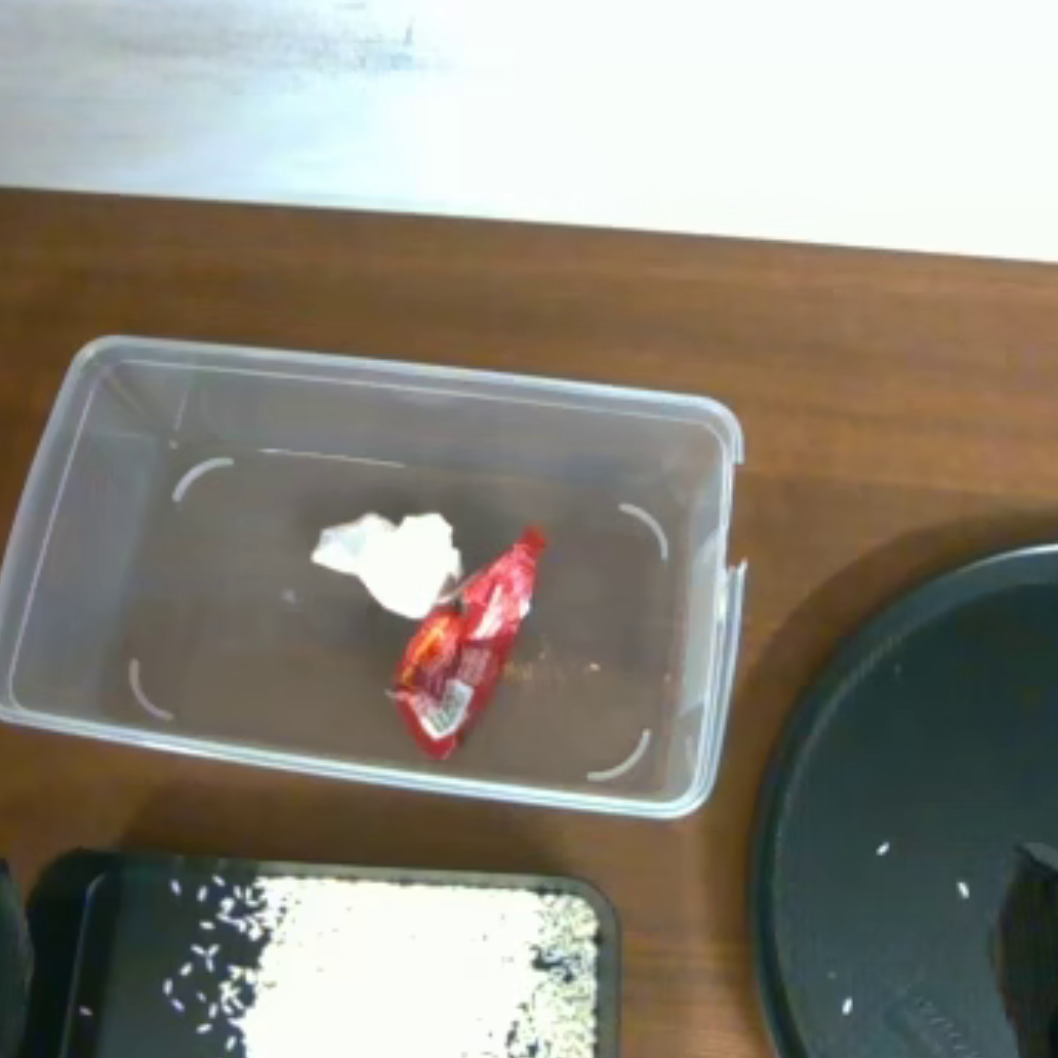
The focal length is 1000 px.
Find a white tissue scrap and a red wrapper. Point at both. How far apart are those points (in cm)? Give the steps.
White tissue scrap: pixel (401, 555), depth ≈ 49.8 cm
Red wrapper: pixel (456, 656), depth ≈ 49.1 cm
Difference across the image ≈ 5.7 cm
Depth difference = 49.8 − 49.1 = 0.7 cm
Total distance = √(difference across the image² + depth difference²) = √(5.7² + 0.7²) = 5.7 cm
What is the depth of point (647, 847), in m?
0.486
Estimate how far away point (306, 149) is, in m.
0.565
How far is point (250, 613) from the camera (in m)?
0.531
